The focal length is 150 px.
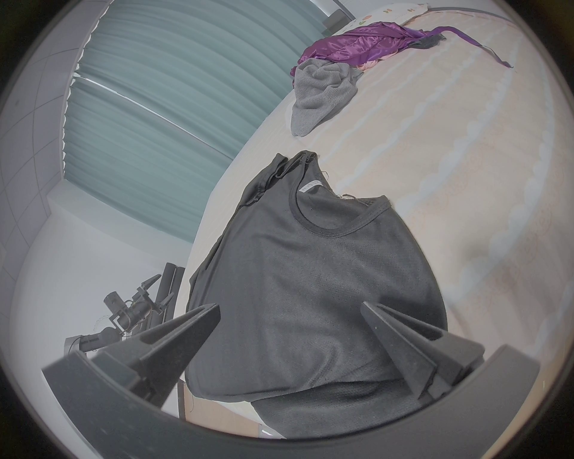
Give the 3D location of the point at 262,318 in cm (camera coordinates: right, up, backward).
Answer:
(-3.2, -11.6, -18.6)

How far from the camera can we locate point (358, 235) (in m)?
0.137

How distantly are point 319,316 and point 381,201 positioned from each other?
0.393ft

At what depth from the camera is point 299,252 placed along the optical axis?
0.187 metres

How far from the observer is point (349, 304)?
0.117m

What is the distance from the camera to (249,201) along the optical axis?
0.366 m

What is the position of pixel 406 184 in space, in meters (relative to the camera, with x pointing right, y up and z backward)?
(0.111, 0.042, -0.118)

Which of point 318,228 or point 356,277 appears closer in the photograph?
point 356,277

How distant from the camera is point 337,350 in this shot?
0.105 metres

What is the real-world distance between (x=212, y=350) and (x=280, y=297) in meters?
0.222

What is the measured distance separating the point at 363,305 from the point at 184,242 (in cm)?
280.6

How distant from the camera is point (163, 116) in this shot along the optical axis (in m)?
1.031

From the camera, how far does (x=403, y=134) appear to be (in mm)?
134

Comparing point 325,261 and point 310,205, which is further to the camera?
point 310,205

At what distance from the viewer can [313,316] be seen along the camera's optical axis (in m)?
0.137

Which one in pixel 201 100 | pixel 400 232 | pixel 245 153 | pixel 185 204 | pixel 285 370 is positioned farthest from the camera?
pixel 185 204

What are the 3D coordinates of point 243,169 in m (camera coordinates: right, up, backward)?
(-0.194, 0.274, -0.662)

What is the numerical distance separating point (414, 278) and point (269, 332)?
163 millimetres

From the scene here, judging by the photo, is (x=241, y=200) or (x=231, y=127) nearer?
(x=241, y=200)

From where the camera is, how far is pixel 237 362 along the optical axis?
0.594 feet

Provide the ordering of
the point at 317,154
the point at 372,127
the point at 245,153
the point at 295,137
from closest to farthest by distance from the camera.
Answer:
the point at 372,127 < the point at 317,154 < the point at 295,137 < the point at 245,153

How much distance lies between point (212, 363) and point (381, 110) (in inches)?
20.70

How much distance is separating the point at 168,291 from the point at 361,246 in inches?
96.95
